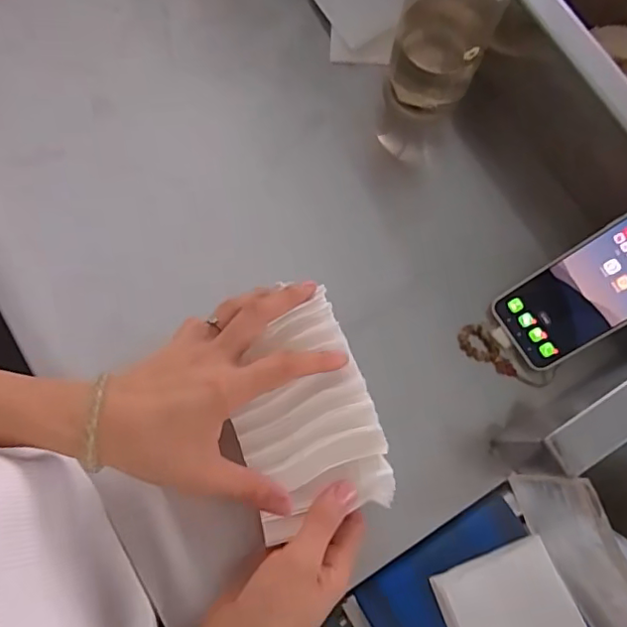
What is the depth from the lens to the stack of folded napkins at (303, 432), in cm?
38.6
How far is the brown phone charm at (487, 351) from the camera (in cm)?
49.0
